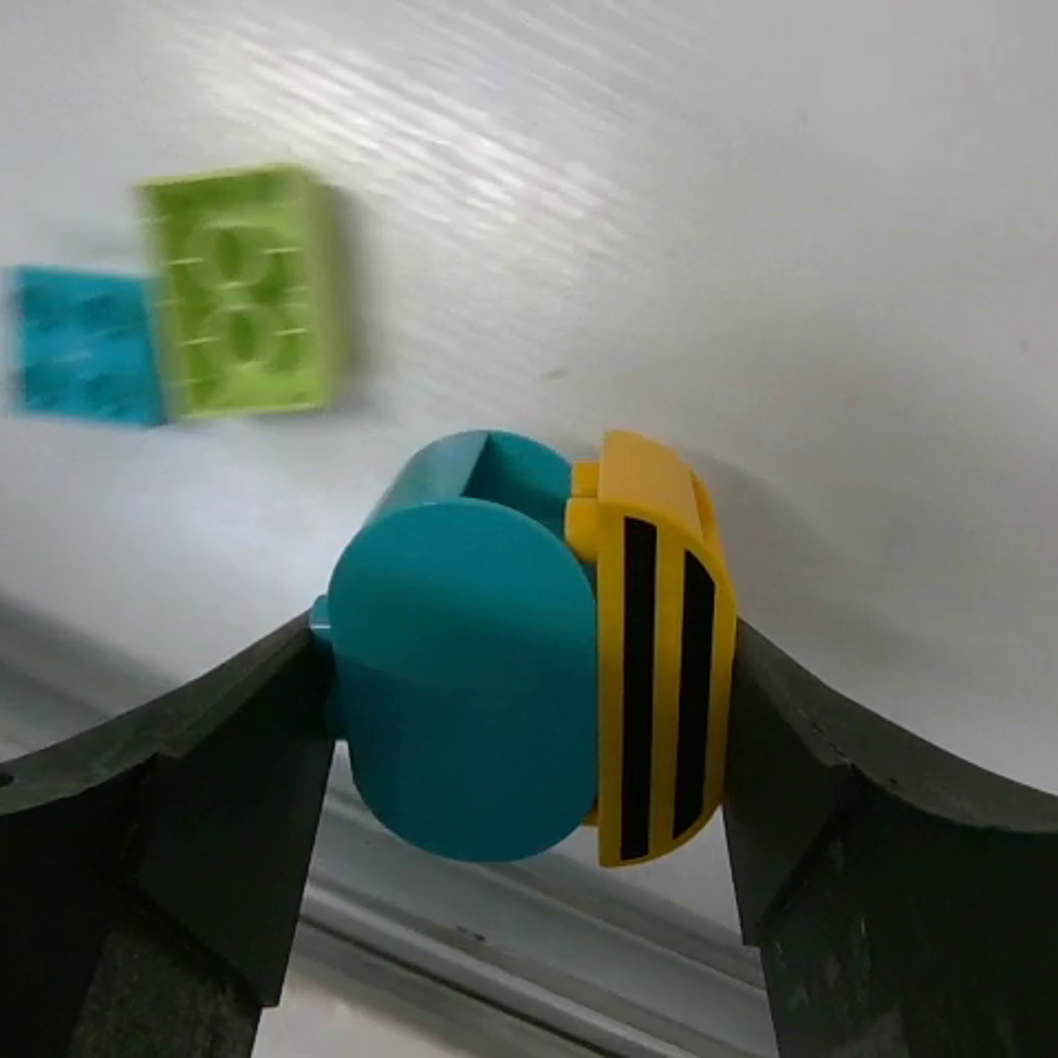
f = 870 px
Please work out how wide the light green brick at pixel (x=252, y=329) is. Give it in centimeters.
3.7 cm wide.

Test: the small blue brick at pixel (x=84, y=358) width greater than 1.7 cm?
Yes.

I want to know how far the small blue brick at pixel (x=84, y=358) is from the camera. Give it in centimeters.
The small blue brick at pixel (x=84, y=358) sits about 18.5 cm away.

So how far away from us is the light green brick at pixel (x=252, y=329) in this picture in centimeters?
About 17.9 cm.

